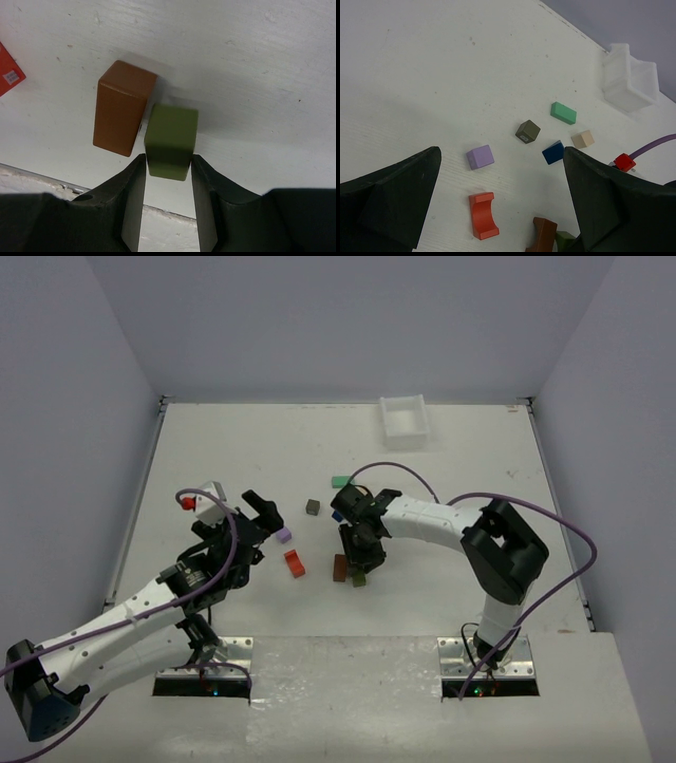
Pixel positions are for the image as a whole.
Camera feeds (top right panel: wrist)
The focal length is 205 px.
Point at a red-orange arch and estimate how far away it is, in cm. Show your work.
Pixel: (482, 215)
Endpoints: (480, 193), (486, 238)
Apparent size = √((486 − 480)² + (238 − 193)²) = 45 px
Actual size ≈ 6.0 cm
Distance from the camera = focal length × actual size / apparent size = 205 × 6.0 / 45 = 27.3 cm
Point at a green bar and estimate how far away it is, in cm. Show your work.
Pixel: (563, 113)
Endpoints: (551, 107), (575, 119)
Apparent size = √((575 − 551)² + (119 − 107)²) = 27 px
Actual size ≈ 6.1 cm
Distance from the camera = focal length × actual size / apparent size = 205 × 6.1 / 27 = 46.3 cm
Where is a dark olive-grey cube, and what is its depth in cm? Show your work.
Pixel: (527, 131)
Endpoints: (520, 125), (536, 138)
Apparent size = √((536 − 520)² + (138 − 125)²) = 21 px
Actual size ≈ 3.9 cm
Distance from the camera = focal length × actual size / apparent size = 205 × 3.9 / 21 = 38.1 cm
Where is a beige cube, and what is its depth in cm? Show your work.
Pixel: (582, 139)
Endpoints: (573, 143), (592, 136)
Apparent size = √((592 − 573)² + (143 − 136)²) = 20 px
Actual size ≈ 4.2 cm
Distance from the camera = focal length × actual size / apparent size = 205 × 4.2 / 20 = 43.0 cm
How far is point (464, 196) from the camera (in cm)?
30.8
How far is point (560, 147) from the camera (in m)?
0.389
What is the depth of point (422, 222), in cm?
12.4
